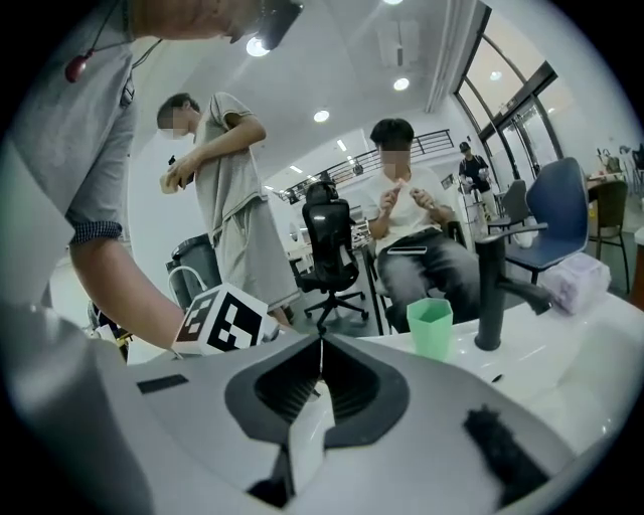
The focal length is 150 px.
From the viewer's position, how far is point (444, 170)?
4.039m

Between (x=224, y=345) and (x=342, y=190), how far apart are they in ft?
18.938

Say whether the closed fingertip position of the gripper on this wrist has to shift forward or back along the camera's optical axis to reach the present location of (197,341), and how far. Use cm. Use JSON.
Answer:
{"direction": "back", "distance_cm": 2.0}

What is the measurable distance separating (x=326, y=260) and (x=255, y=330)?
3.107ft

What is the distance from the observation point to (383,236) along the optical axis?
0.813 m

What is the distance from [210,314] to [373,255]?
830 millimetres

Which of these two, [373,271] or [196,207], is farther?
[196,207]

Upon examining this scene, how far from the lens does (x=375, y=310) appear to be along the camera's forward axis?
73.1cm

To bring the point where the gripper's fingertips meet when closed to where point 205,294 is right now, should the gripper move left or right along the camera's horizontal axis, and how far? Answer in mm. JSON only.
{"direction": "left", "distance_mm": 117}

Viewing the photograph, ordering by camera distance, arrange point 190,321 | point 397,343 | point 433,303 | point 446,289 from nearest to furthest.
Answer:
point 190,321
point 433,303
point 397,343
point 446,289

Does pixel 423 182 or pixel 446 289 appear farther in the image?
pixel 423 182

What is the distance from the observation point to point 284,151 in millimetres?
5054

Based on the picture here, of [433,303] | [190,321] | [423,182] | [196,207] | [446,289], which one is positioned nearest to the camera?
[190,321]

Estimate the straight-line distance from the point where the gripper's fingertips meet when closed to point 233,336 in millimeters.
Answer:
76

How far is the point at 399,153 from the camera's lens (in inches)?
23.27

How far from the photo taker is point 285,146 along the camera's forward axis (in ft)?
15.940

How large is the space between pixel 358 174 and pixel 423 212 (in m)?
5.202

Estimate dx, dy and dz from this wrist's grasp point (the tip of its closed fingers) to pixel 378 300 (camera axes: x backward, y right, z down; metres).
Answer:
(-0.625, 0.284, 0.161)

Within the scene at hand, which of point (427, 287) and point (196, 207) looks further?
point (196, 207)

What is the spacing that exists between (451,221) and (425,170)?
30.7 centimetres

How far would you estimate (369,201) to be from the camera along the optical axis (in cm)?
78.6

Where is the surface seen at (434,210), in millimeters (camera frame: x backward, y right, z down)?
(-639, 545, -235)

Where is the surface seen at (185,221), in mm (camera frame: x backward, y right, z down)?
(-1660, -1937, -509)

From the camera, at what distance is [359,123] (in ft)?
13.934

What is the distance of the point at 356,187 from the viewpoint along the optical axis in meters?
5.056

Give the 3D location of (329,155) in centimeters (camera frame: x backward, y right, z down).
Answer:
(-518.2, 20.7, -395.0)

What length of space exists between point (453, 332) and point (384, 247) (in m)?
0.554
